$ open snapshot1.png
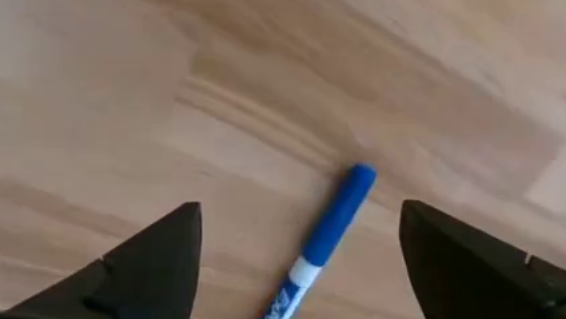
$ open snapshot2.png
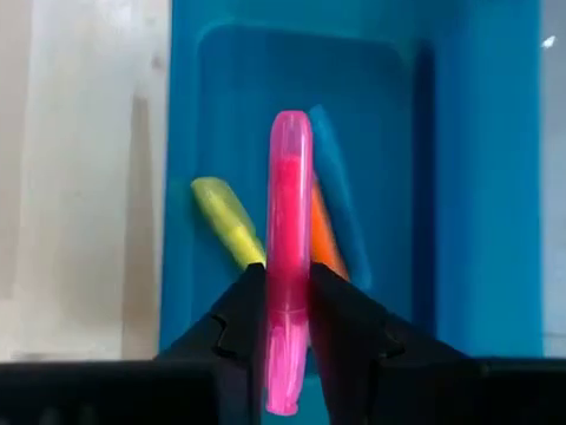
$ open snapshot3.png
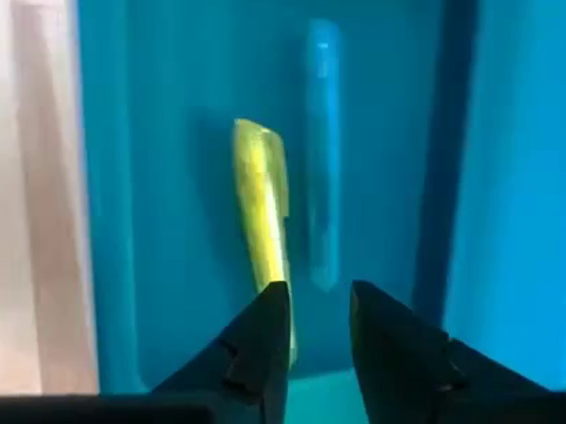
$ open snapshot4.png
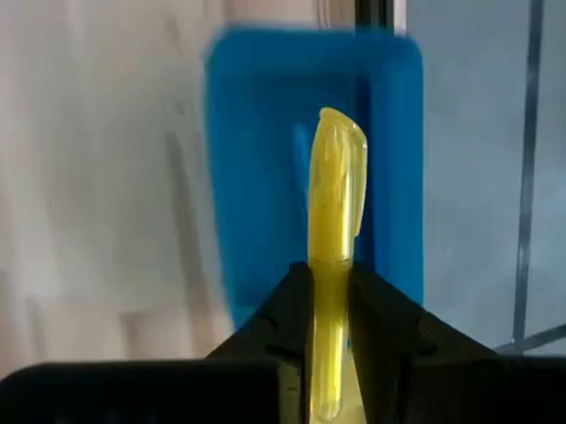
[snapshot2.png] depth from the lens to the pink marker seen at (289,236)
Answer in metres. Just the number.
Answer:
0.09
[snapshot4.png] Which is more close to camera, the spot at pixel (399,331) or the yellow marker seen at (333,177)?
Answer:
spot at pixel (399,331)
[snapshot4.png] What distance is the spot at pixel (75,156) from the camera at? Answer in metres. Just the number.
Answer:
0.23
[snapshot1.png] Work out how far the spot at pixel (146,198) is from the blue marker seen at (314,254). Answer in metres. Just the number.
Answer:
0.08
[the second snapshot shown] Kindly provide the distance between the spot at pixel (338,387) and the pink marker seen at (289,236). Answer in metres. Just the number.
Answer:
0.03
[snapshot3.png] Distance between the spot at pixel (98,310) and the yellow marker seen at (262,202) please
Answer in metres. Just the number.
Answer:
0.06
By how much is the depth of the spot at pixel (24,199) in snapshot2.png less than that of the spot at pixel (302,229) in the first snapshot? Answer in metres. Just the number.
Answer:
0.04
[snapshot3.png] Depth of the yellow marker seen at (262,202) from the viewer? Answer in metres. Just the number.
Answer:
0.14
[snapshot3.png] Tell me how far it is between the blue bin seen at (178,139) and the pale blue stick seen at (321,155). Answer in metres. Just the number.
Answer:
0.05
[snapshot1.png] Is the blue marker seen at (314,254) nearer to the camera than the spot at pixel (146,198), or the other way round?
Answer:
spot at pixel (146,198)
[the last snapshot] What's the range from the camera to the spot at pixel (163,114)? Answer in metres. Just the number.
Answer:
0.24
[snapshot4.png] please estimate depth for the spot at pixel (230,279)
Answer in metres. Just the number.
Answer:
0.27
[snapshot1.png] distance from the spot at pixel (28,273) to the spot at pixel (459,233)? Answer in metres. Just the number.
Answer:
0.16
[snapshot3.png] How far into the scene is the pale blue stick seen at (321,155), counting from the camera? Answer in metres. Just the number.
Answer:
0.16
